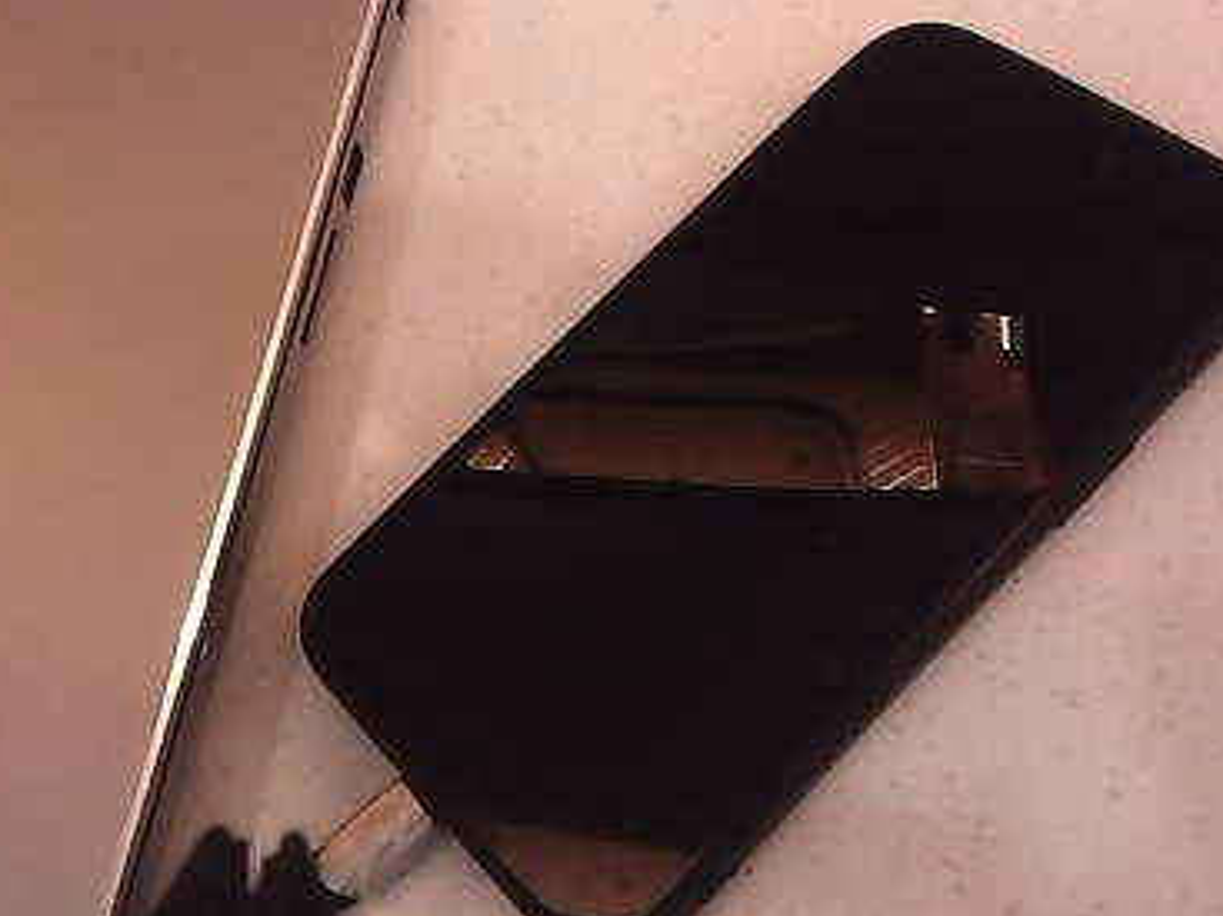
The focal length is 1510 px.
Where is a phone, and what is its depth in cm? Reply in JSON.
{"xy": [691, 554], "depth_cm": 24.2}
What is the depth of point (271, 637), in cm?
26.7
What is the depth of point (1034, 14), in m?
0.287
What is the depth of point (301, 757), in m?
0.254
